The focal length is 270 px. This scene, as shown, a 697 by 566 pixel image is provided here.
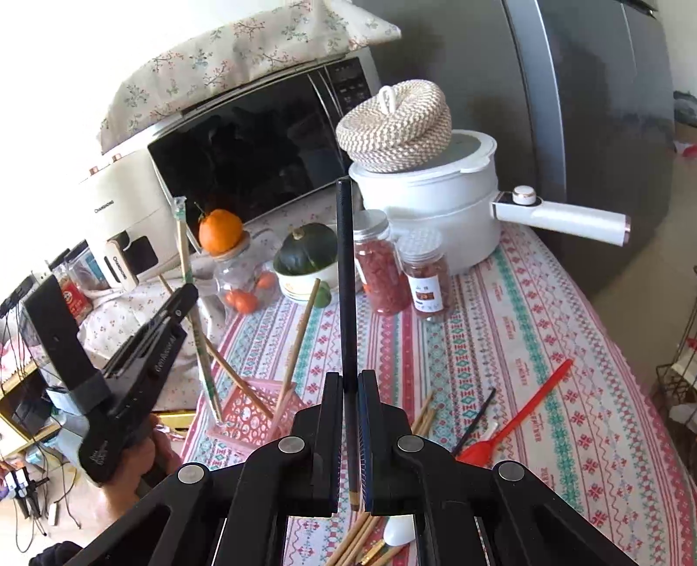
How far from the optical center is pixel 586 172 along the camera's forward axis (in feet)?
1.522

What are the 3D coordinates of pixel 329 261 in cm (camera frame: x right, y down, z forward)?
(-3.3, -5.0, 51.6)

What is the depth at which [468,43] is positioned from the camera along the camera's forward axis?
45.0cm

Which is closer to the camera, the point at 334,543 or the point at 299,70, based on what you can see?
the point at 334,543

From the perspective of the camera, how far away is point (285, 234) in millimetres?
678

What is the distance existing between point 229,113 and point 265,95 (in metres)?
0.075

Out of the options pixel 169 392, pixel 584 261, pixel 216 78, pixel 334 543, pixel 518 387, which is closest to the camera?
pixel 334 543

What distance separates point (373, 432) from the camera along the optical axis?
86 millimetres

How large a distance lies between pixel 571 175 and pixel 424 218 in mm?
319

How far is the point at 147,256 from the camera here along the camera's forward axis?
0.612 m

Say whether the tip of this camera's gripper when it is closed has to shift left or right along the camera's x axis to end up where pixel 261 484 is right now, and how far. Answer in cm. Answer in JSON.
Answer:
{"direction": "left", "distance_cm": 2.2}

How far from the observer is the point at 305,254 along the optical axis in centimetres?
50.2

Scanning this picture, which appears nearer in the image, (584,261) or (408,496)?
(408,496)

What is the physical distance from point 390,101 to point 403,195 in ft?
0.486

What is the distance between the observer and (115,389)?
0.145m

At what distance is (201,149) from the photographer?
0.513 m

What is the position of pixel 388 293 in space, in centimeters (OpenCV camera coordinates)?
(5.5, 0.1, 45.2)

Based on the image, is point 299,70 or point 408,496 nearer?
point 408,496

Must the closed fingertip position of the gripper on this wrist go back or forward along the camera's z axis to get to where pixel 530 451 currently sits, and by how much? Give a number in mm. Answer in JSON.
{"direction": "forward", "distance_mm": 124}

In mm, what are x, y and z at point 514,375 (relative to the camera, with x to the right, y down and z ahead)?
(191, 96, 329)

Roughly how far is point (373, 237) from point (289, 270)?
0.572ft

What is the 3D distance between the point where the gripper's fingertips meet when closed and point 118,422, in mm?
138

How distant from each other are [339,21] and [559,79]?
0.412m

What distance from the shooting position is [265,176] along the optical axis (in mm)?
594

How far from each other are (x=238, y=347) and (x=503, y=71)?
2.244 ft

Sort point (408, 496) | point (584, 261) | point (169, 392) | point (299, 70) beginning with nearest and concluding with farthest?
1. point (408, 496)
2. point (299, 70)
3. point (584, 261)
4. point (169, 392)

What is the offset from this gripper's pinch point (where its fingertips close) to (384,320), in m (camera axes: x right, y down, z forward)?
(0.049, 0.004, 0.341)
